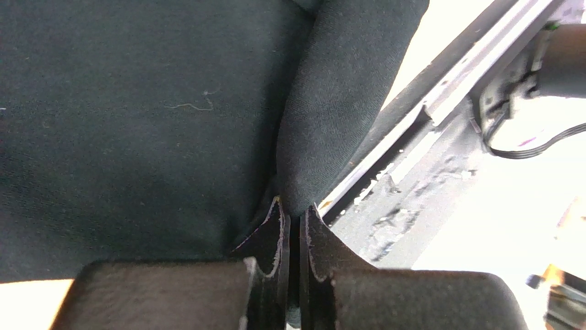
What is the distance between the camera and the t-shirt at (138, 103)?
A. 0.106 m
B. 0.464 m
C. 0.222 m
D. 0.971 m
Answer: A
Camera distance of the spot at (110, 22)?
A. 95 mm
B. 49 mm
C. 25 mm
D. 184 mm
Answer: A
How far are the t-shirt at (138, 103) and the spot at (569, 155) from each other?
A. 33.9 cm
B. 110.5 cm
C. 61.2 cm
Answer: C
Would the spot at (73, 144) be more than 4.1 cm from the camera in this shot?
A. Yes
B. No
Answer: A
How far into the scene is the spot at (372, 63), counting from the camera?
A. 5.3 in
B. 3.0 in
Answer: A
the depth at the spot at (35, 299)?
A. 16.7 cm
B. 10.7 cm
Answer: B
